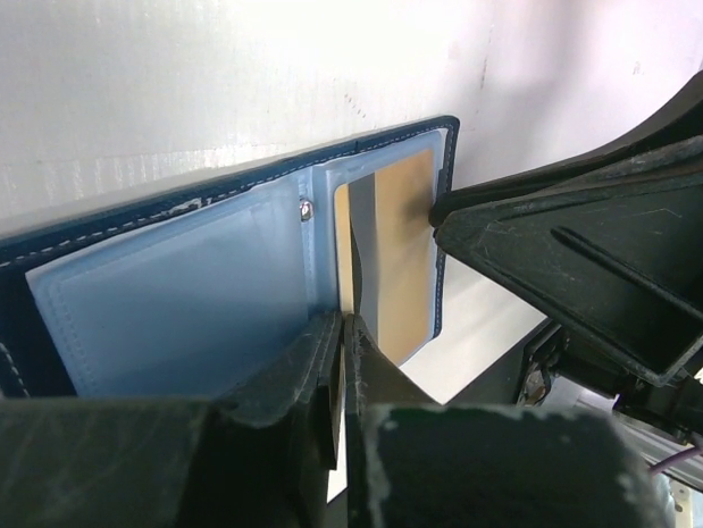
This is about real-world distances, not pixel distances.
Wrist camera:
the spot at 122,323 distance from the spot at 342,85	8cm
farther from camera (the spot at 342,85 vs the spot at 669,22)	The spot at 669,22
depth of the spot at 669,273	13cm
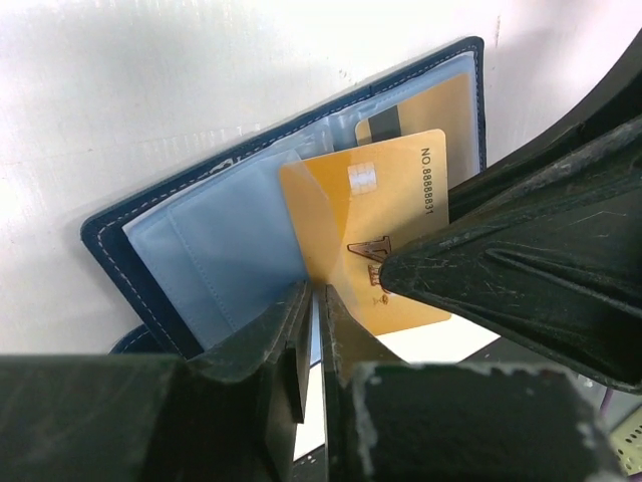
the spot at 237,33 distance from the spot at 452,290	10cm
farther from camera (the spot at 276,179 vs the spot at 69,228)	The spot at 276,179
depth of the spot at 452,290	13cm
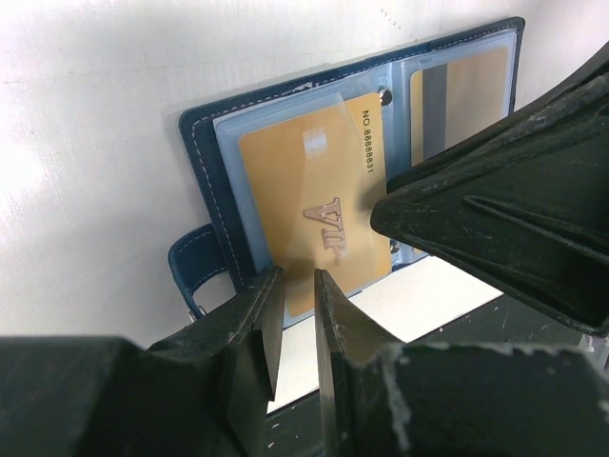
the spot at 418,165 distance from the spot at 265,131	7cm
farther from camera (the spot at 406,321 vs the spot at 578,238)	The spot at 406,321
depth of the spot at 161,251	13cm
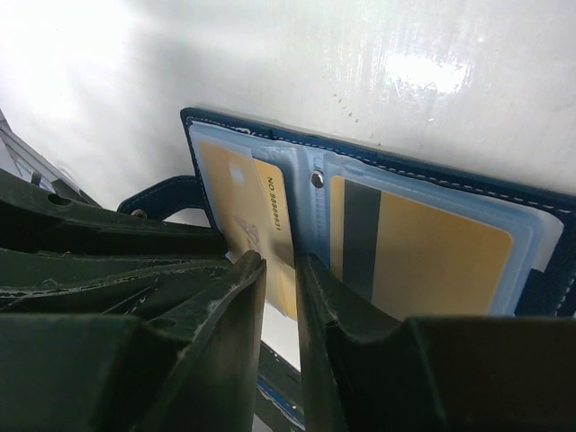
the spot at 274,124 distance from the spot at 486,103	7cm
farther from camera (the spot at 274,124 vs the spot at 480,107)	The spot at 274,124
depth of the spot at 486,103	8cm
